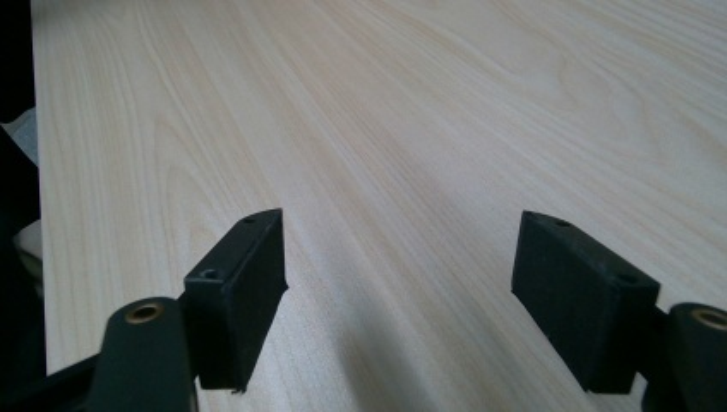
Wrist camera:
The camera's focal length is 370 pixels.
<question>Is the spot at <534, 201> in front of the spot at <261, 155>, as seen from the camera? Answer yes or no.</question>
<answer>Yes</answer>
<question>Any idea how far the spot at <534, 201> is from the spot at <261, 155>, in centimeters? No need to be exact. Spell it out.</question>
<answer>Twelve centimetres</answer>
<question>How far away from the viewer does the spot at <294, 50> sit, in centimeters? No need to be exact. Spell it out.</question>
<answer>Twenty-two centimetres</answer>
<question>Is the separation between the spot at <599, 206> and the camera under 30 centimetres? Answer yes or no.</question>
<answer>Yes</answer>
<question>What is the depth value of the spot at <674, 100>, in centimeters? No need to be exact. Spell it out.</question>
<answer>Fifteen centimetres</answer>
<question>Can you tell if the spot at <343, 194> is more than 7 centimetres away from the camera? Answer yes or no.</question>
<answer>Yes</answer>
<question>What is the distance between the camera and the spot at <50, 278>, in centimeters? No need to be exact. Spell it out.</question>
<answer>Sixteen centimetres</answer>
